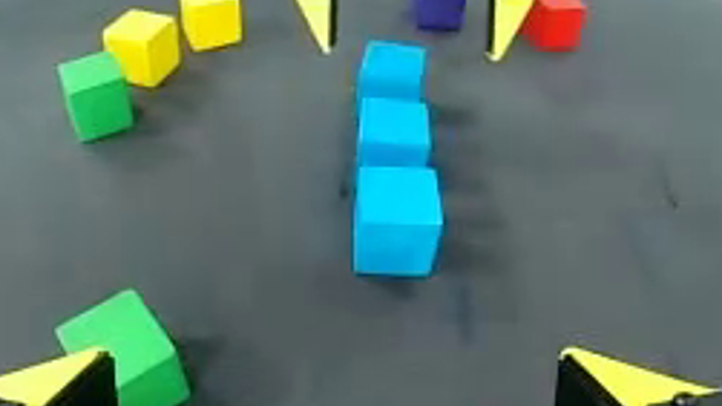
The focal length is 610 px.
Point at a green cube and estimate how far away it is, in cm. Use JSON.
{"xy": [151, 381], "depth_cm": 16.4}
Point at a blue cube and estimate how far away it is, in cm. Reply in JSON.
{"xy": [401, 197], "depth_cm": 22.4}
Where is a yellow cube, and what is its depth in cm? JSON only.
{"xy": [145, 38], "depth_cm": 30.3}
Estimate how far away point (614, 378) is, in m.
0.09
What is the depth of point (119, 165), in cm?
27.0
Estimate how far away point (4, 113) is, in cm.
29.3
